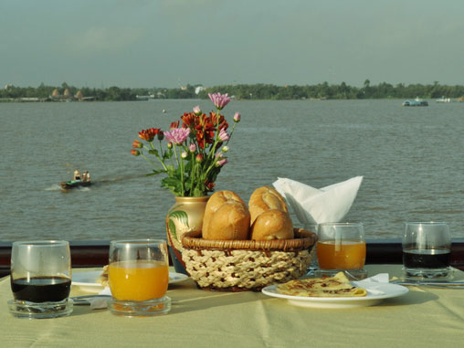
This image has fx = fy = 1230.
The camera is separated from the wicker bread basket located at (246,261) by 71.6 in.
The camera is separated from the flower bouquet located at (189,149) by 79.1 in.
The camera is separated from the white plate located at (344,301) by 68.0 in.
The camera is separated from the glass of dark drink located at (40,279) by 65.2 in.
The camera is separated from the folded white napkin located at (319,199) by 81.7 in.
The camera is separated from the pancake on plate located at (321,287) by 69.2 in.
